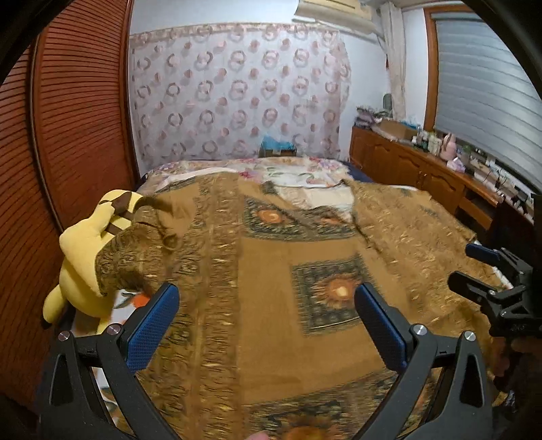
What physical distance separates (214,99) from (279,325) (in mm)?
2033

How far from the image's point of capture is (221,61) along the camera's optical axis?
1456 mm

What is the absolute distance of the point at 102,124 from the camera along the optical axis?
0.673 metres

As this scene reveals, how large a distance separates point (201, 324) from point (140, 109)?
2198 mm

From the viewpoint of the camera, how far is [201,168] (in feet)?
4.046

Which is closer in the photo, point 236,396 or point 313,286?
point 236,396

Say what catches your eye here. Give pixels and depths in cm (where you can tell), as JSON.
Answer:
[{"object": "yellow plush toy", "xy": [85, 257]}, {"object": "wooden sideboard", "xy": [423, 169], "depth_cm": 119.2}, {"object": "slatted wooden wardrobe", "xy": [68, 135]}]

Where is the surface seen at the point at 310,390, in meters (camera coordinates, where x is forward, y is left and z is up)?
(0.131, -0.036, -0.133)

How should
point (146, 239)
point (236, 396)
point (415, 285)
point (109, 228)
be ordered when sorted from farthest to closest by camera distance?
point (109, 228), point (146, 239), point (415, 285), point (236, 396)

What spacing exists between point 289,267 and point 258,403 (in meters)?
0.154

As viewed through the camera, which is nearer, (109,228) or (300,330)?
(300,330)

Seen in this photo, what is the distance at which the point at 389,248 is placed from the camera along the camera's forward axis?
10.71 inches

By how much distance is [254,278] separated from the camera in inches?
8.77

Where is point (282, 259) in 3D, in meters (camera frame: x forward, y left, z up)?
(0.249, -0.020, -0.038)

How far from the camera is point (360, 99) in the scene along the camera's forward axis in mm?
1825

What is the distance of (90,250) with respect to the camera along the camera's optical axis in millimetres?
323

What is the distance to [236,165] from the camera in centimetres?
129.8

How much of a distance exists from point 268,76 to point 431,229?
6.457 feet
